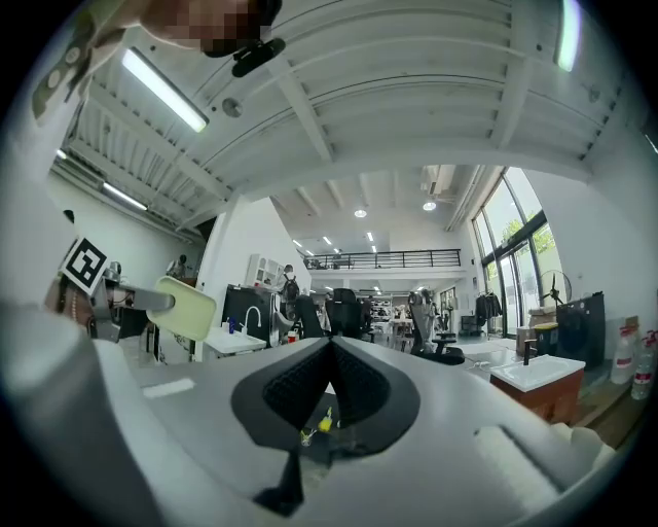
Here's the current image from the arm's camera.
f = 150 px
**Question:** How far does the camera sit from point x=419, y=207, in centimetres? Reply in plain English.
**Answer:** Looking through the camera, point x=419, y=207 is about 656.1 cm away.

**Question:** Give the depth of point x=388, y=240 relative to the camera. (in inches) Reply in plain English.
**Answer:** Point x=388, y=240 appears at a camera distance of 277.1 in.

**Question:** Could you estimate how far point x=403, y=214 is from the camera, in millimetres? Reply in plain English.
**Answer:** The camera sees point x=403, y=214 at a depth of 6866 mm.

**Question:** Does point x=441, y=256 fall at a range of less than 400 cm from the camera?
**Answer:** no

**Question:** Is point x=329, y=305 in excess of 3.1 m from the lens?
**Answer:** no

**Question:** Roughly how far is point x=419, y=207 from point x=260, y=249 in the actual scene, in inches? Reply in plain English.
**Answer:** The segment joining point x=419, y=207 and point x=260, y=249 has a length of 275.2 in.

